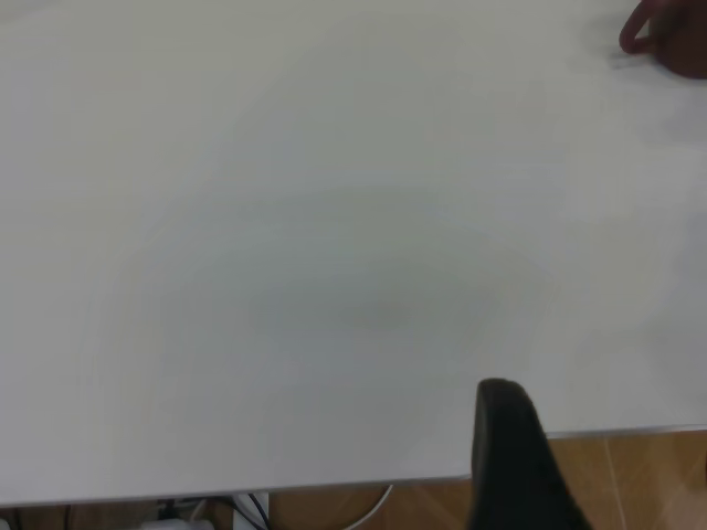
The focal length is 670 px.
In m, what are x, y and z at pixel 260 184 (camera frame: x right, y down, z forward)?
(-0.082, -0.072, 0.551)

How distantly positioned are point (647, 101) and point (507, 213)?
0.17 m

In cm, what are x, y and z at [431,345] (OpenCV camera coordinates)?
(5.1, 5.2, 48.6)

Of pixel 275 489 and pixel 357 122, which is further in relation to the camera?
pixel 357 122

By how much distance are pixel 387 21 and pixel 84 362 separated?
396 mm

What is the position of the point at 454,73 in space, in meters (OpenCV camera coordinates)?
(0.082, -0.176, 0.599)

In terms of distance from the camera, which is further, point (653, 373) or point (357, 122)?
point (357, 122)

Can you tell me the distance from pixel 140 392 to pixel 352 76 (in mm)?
321

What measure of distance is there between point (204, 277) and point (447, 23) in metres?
0.33

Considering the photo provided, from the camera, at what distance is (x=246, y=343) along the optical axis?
49.0cm

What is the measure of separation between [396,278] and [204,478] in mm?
194

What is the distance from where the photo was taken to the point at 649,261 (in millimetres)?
512

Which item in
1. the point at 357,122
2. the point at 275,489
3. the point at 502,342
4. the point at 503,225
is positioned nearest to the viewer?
the point at 275,489

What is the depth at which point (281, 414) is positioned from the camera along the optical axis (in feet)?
1.53

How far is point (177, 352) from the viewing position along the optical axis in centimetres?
48.8

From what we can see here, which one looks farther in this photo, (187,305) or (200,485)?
(187,305)

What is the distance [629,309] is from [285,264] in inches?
10.06

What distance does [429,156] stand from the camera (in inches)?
22.06

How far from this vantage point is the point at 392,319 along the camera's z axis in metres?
0.50

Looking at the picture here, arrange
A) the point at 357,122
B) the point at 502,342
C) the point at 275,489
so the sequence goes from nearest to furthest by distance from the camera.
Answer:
1. the point at 275,489
2. the point at 502,342
3. the point at 357,122

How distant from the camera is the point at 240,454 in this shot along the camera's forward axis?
0.46 meters

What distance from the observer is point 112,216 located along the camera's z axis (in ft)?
1.77

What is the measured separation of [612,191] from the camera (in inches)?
21.26
